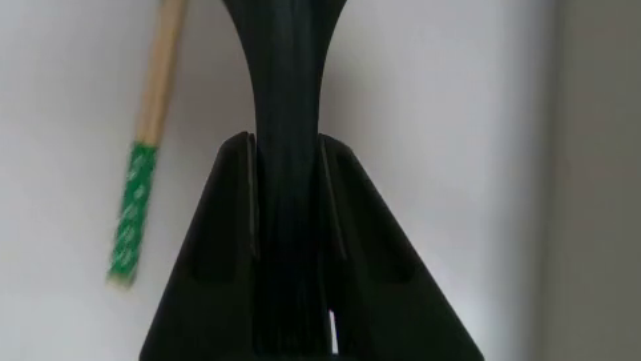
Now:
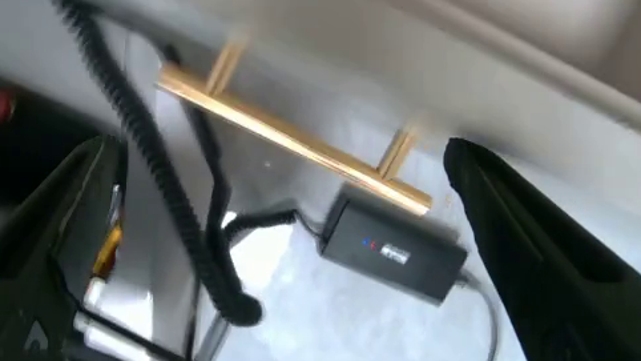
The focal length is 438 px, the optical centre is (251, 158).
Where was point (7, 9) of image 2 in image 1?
out of view
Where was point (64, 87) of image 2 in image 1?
out of view
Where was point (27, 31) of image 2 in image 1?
out of view
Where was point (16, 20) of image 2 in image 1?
out of view
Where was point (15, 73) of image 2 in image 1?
out of view
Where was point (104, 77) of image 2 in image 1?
out of view
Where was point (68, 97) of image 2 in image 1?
out of view
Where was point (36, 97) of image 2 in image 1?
out of view
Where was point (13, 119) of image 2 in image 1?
out of view
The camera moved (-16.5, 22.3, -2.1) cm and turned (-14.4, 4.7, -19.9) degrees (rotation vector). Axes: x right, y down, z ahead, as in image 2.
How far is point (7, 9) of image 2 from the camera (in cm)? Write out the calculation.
In image 1: out of view, so can't triangulate
Depth by eye ~ 42.5 cm
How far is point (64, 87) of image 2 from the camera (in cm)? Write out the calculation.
In image 1: out of view, so can't triangulate
Depth by eye ~ 42.9 cm
